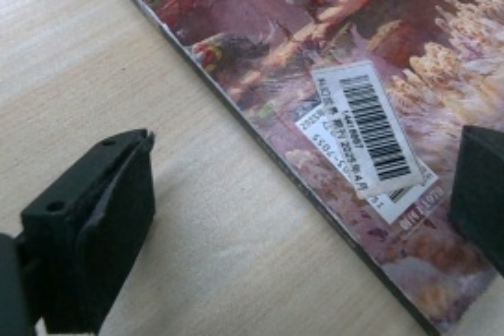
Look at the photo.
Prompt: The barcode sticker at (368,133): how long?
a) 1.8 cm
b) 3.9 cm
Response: b

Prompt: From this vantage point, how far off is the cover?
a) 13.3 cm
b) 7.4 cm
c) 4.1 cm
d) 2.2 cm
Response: a

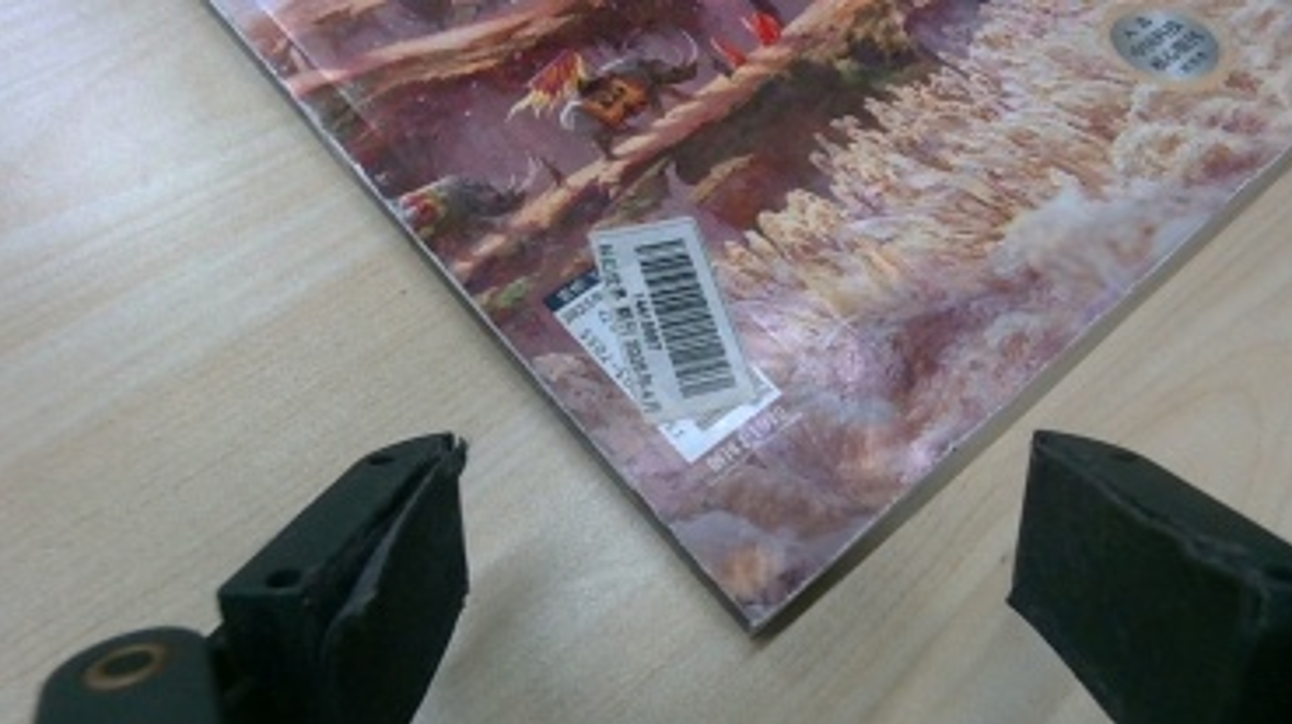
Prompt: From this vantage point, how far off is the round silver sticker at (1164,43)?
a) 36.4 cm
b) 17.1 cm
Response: b

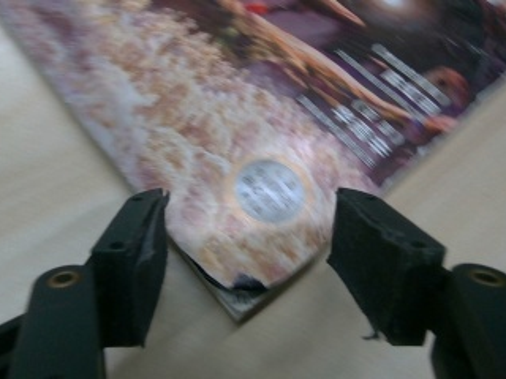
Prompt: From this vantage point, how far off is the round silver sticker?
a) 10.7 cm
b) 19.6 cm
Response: a

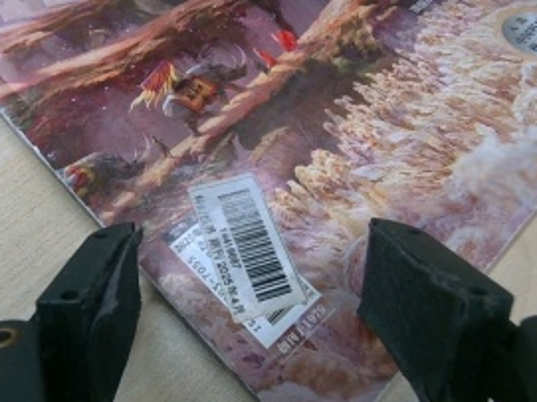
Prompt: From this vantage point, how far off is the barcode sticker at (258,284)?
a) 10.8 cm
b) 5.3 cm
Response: a

